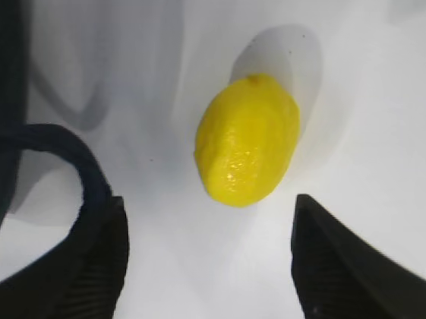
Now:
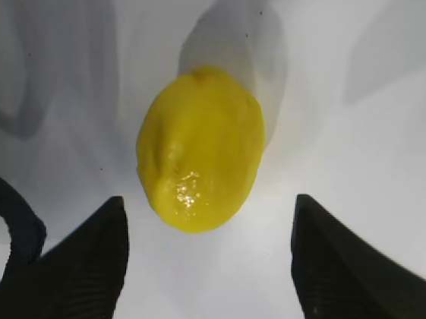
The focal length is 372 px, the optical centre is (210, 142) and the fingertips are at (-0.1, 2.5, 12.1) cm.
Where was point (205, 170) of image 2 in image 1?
[255, 151]
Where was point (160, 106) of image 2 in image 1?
[222, 101]
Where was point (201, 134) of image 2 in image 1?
[254, 123]
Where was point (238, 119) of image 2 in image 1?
[281, 113]
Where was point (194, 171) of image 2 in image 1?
[246, 151]
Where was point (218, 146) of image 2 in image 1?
[265, 133]
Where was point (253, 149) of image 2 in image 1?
[291, 139]
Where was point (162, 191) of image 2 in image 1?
[216, 168]
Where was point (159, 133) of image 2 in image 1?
[221, 121]
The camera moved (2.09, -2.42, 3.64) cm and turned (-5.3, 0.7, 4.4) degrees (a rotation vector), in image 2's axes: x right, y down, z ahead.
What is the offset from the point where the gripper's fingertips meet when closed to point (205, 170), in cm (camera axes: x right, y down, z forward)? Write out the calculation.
Match in image 1: (255, 151)
Lens distortion: small
Without the rotation = (255, 151) rotated by (5.3, -0.7, -4.4) degrees = (250, 113)
Shift in y = 113 - 170 = -57 px
Pixels from centre = 113 - 142 = -29 px
Depth = (focal length * move down - pixels from centre * move ahead) / shift = (372 * (-2.42) - (-29) * 3.64) / (-57) = (-900.24 - (-105.56)) / (-57) = -794.68 / (-57) = 13.9 cm
Right of the camera = (x - centre x) * depth / focal length = (205 - 210) * 13.9 / 372 = -0.2 cm
Down from the camera = (y - centre y) * depth / focal length = (170 - 142) * 13.9 / 372 = 1.0 cm
Offset = (right, down, depth) - fingertips = (-0.2, 1.0, 13.9) - (-0.1, 2.5, 12.1) = (-0.1, -1.5, 1.8) cm
Would closing now pinch that exact spot? no
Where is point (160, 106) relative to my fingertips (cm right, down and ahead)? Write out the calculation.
Match in image 1: (222, 101)
Lens distortion: small
Without the rotation = (222, 101) rotated by (5.3, -0.7, -4.4) degrees = (213, 65)
Shift in x = 213 - 160 = 53 px
Pixels from centre = 213 - 210 = 3 px
Depth = (focal length * move right - pixels from centre * move ahead) / shift = (372 * 2.09 - 3 * 3.64) / 53 = (777.48 - 10.92) / 53 = 766.56 / 53 = 14.5 cm
Right of the camera = (x - centre x) * depth / focal length = (160 - 210) * 14.5 / 372 = -1.9 cm
Down from the camera = (y - centre y) * depth / focal length = (106 - 142) * 14.5 / 372 = -1.4 cm
Offset = (right, down, depth) - fingertips = (-1.9, -1.4, 14.5) - (-0.1, 2.5, 12.1) = (-1.8, -3.9, 2.4) cm
Would closing now pinch that exact spot? no
